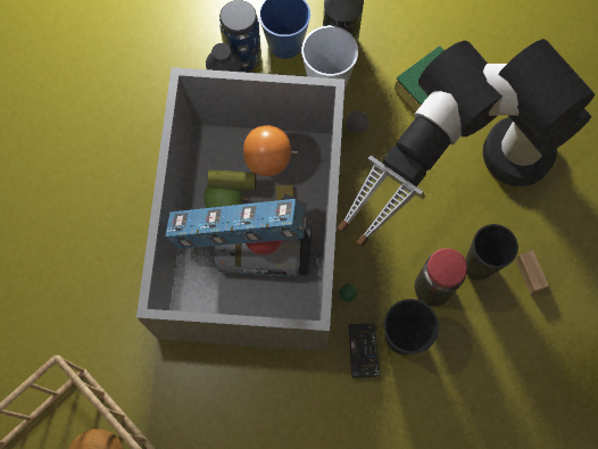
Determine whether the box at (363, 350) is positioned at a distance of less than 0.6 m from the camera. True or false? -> false
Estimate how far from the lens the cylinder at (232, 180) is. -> The distance between the lens and the cylinder at (232, 180) is 1.19 m.
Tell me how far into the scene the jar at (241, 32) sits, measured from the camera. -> Measured from the camera, the jar at (241, 32) is 1.24 m away.
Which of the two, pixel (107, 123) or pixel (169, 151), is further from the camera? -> From the camera's viewpoint, the farther of pixel (107, 123) and pixel (169, 151) is pixel (107, 123).
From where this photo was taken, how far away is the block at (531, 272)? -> The block at (531, 272) lies at roughly 1.22 m from the camera.
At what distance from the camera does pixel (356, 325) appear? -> Measured from the camera, pixel (356, 325) is 1.20 m away.
